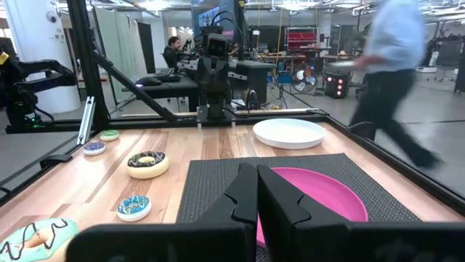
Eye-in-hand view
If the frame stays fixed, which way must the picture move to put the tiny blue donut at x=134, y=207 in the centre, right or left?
Right.
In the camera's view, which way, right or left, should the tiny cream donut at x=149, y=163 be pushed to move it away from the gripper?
Left.
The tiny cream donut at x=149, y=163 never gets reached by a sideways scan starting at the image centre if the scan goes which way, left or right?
Right.
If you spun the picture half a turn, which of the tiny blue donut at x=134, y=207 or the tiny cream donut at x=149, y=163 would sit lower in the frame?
The tiny cream donut.
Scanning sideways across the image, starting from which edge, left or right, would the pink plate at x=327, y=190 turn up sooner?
Right.
